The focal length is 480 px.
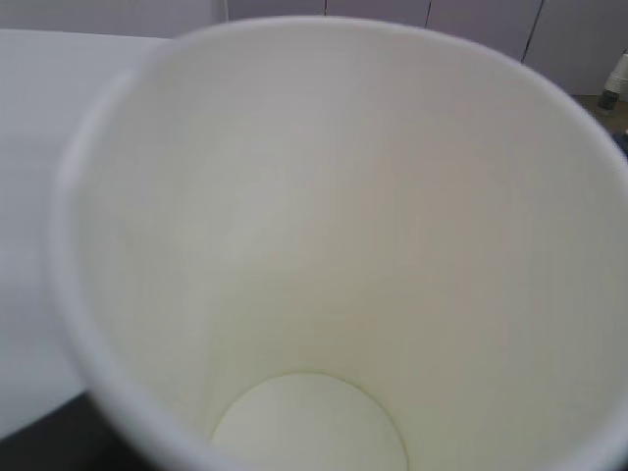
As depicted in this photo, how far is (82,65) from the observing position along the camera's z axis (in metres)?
0.435

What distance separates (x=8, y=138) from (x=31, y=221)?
100mm

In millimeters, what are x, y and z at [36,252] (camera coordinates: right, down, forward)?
(-149, 18, 262)

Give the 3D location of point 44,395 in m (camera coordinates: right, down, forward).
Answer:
(-0.111, 0.073, 0.202)

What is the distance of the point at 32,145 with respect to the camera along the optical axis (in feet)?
1.111

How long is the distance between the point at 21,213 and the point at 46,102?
138 mm

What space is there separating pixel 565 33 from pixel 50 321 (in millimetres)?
1837

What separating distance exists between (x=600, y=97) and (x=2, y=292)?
2039mm

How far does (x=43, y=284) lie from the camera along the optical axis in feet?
0.808

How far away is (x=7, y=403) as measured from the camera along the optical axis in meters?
0.198

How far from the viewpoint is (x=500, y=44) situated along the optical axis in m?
1.641

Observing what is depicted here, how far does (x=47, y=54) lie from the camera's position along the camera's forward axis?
448 millimetres

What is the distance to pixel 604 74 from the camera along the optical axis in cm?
175.7

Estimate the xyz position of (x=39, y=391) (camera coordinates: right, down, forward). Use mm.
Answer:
(-114, 71, 203)

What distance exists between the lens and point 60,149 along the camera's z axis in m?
0.337

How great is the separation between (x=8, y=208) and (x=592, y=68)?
1.940 m

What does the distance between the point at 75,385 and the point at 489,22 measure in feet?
5.519

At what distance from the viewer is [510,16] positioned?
5.145 feet
